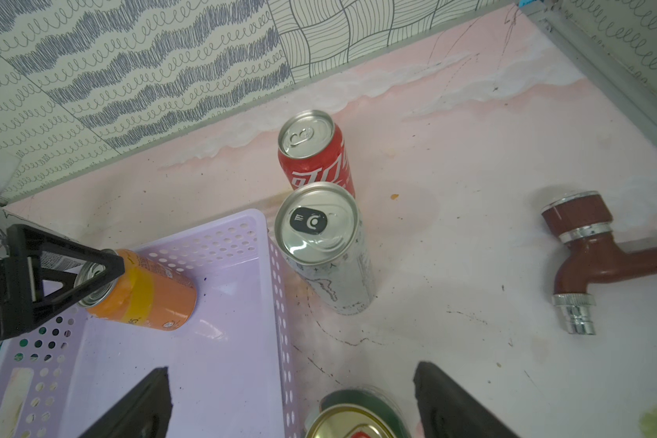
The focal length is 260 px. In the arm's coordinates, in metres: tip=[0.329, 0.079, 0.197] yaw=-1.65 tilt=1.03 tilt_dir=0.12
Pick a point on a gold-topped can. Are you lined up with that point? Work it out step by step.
Gold-topped can: pixel (359, 434)
Going straight down, the gripper lands at: (333, 387)
Offset right in the image ≈ 0.015 m
Offset up in the image ≈ -0.021 m
Image right, in the arm's axes = (cos(yaw), sin(yaw)) = (cos(-1.65), sin(-1.65)) = (-0.079, -0.997)
Image up, in the arm's axes = (-sin(yaw), cos(yaw)) = (0.997, -0.079)
Move = offset right · image right + offset up · image up = 0.015 · (-0.079, -0.997) + (-0.021) · (0.997, -0.079) = (-0.022, -0.013) m
Goal = tip + move = (0.329, 0.079) + (-0.022, -0.013) = (0.307, 0.066) m
Length of the move = √((-0.022)² + (-0.013)²) = 0.026 m
Lined up (within 0.02 m)? 0.026 ≥ 0.02, so no
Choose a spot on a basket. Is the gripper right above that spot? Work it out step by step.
Basket: pixel (203, 227)
Going straight down, the gripper lands at: (333, 387)
Offset right in the image ≈ -0.130 m
Offset up in the image ≈ 0.138 m
Image right, in the arm's axes = (cos(yaw), sin(yaw)) = (cos(-1.65), sin(-1.65)) = (-0.079, -0.997)
Image up, in the arm's axes = (-sin(yaw), cos(yaw)) = (0.997, -0.079)
Move = offset right · image right + offset up · image up = -0.130 · (-0.079, -0.997) + 0.138 · (0.997, -0.079) = (0.148, 0.119) m
Goal = tip + move = (0.329, 0.079) + (0.148, 0.119) = (0.477, 0.198) m
Length of the move = √(0.148² + 0.119²) = 0.190 m
Lined up (within 0.02 m)? 0.190 ≥ 0.02, so no
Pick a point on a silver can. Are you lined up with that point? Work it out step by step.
Silver can: pixel (319, 227)
Going straight down, the gripper lands at: (333, 387)
Offset right in the image ≈ 0.006 m, ignoring height (the point only appears left of the landing spot because of the viewpoint)
Offset up in the image ≈ 0.079 m
Image right, in the arm's axes = (cos(yaw), sin(yaw)) = (cos(-1.65), sin(-1.65)) = (-0.079, -0.997)
Image up, in the arm's axes = (-sin(yaw), cos(yaw)) = (0.997, -0.079)
Move = offset right · image right + offset up · image up = 0.006 · (-0.079, -0.997) + 0.079 · (0.997, -0.079) = (0.078, -0.012) m
Goal = tip + move = (0.329, 0.079) + (0.078, -0.012) = (0.407, 0.067) m
Length of the move = √(0.078² + (-0.012)²) = 0.079 m
Lined up (within 0.02 m)? 0.079 ≥ 0.02, so no
